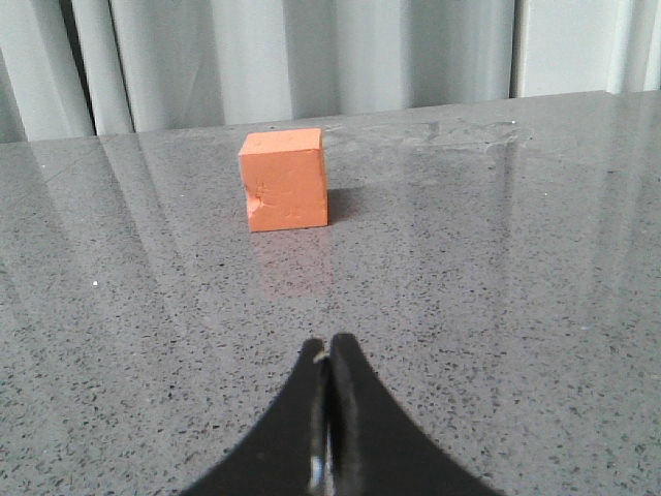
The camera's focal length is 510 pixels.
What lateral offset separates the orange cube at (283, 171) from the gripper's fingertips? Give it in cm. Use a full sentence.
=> The off-center distance of the orange cube at (283, 171) from the gripper centerline is 4 centimeters to the left.
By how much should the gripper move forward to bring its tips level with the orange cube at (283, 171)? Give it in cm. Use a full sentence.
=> The forward distance from the fingertips along the gripper's axis to the orange cube at (283, 171) is 26 centimeters.
